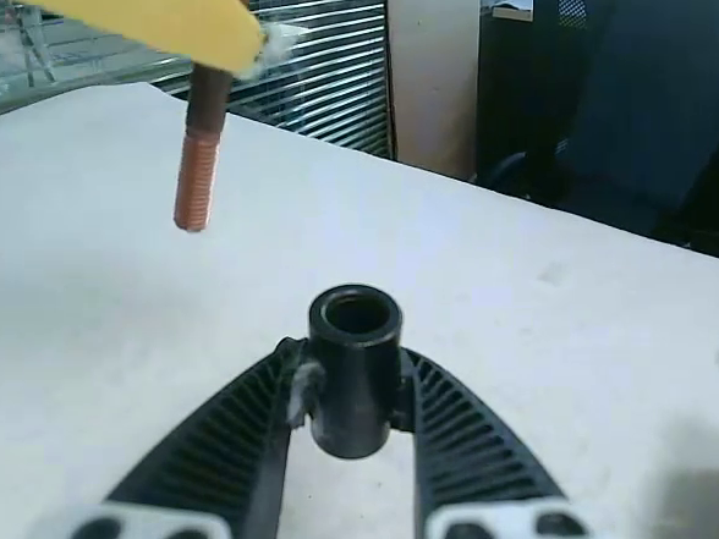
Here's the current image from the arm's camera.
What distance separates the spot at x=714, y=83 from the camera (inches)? 21 inches
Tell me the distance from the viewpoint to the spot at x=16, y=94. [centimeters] 76 centimeters
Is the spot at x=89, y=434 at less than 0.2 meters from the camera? Nope
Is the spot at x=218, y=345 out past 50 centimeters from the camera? Nope
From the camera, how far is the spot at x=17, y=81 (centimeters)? 76 centimeters
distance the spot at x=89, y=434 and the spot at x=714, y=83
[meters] 0.61 meters
